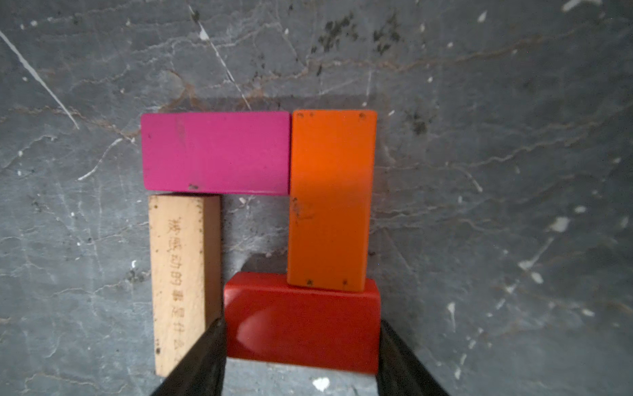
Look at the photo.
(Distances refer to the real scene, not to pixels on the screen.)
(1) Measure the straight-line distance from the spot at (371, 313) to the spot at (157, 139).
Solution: Somewhere around 10.2 cm.
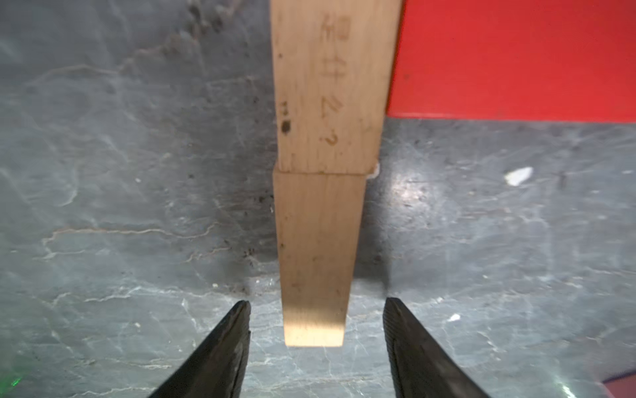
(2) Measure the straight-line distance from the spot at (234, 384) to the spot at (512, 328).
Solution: Somewhere around 13.3 cm.
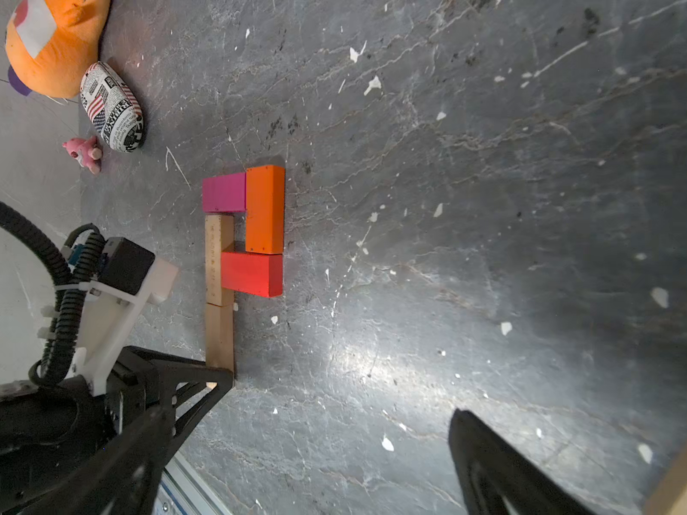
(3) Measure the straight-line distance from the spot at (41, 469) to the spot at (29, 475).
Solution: Somewhere around 0.5 cm.
